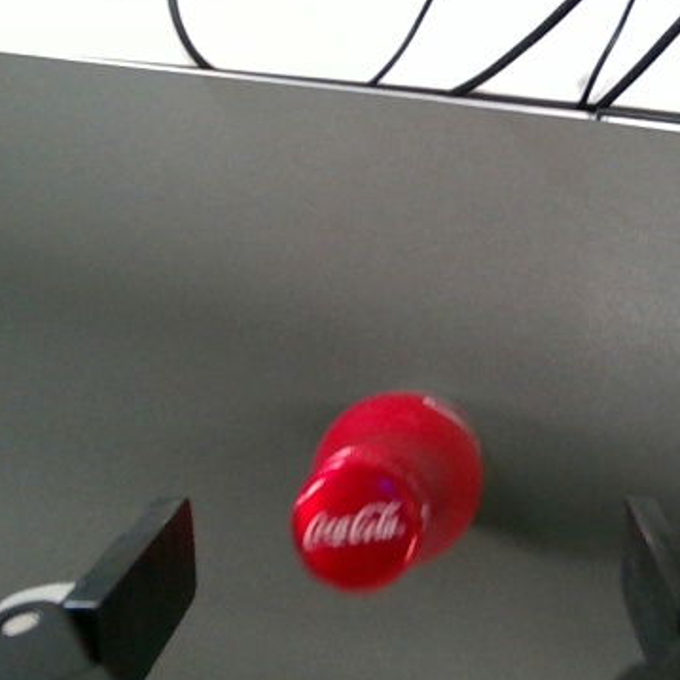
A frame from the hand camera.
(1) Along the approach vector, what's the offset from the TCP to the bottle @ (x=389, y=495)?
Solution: 28 mm ahead.
